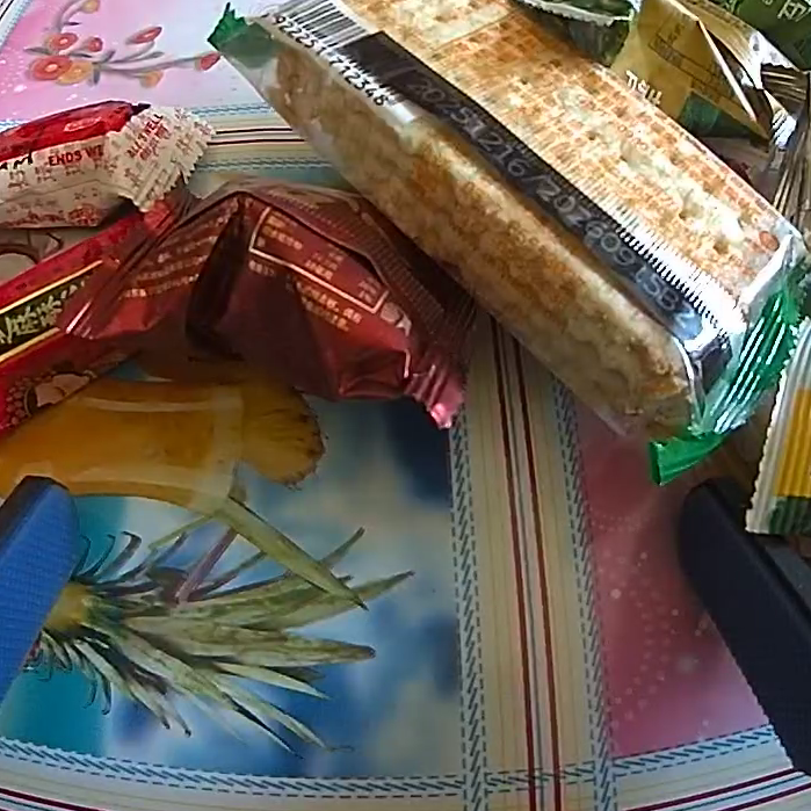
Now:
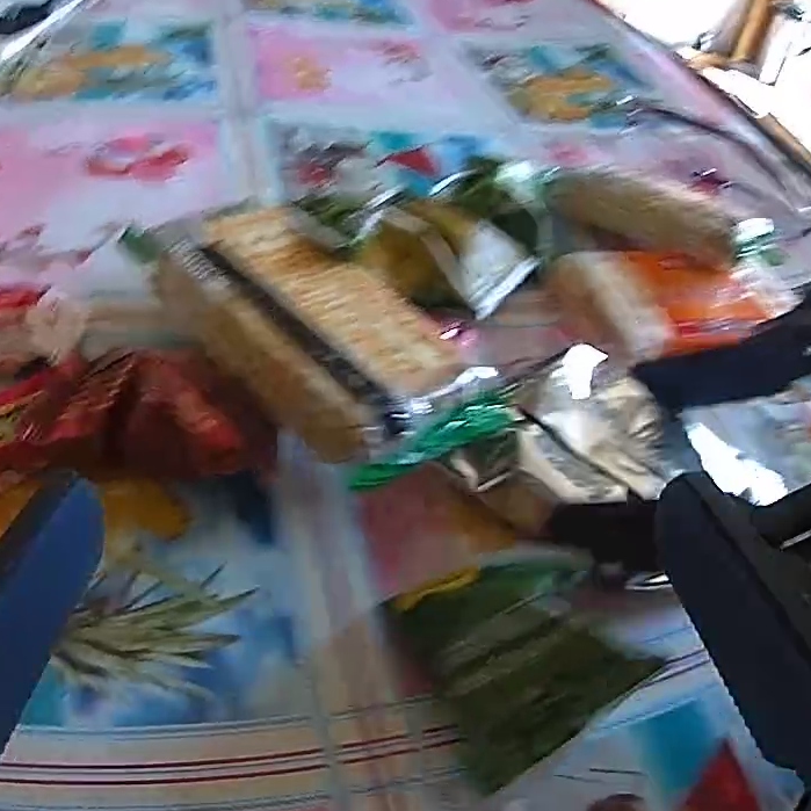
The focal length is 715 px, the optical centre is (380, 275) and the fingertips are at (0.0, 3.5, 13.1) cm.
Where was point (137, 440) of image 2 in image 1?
[242, 328]
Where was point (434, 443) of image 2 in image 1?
[752, 383]
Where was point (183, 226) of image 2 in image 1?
[331, 3]
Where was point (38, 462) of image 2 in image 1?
[109, 357]
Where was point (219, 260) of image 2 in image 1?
[392, 55]
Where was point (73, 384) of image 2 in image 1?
[151, 245]
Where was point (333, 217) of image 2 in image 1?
out of view
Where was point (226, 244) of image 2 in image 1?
[398, 29]
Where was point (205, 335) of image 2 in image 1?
[374, 174]
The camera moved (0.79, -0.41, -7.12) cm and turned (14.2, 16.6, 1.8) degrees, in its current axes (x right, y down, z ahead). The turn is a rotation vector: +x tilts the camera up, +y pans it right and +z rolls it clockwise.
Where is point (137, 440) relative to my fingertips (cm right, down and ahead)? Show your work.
Match in image 1: (242, 328)
Lens distortion: too large to triangulate
Depth by eye ≈ 15.8 cm
Right of the camera ≈ -5.7 cm
Down from the camera ≈ 3.9 cm
From the fingertips = (right, down, depth) − fingertips = (-5.7, 3.9, 15.8) − (0.0, 3.5, 13.1) = (-5.7, 0.4, 2.7) cm
Between the fingers? no
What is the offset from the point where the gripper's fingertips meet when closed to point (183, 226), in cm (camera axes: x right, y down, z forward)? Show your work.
Match in image 1: (331, 3)
Lens distortion: small
With the camera's turn undone = (331, 3) rotated by (-14.2, -16.6, -1.8) degrees = (115, 187)
Disparity in x = 115 − 183 = -68 px
Pixels from centre = 115 − 380 = -265 px
Depth = (focal length × move right − pixels from centre × move ahead) / disparity = (715 × 0.79 − (-265) × (-7.12)) / (-68) = (564.85 − 1886.8) / (-68) = -1321.95 / (-68) = 19.4 cm
Right of the camera ≈ -5.5 cm
Down from the camera ≈ -1.3 cm
From the fingertips = (right, down, depth) − fingertips = (-5.5, -1.3, 19.4) − (0.0, 3.5, 13.1) = (-5.5, -4.8, 6.3) cm
Between the fingers? no
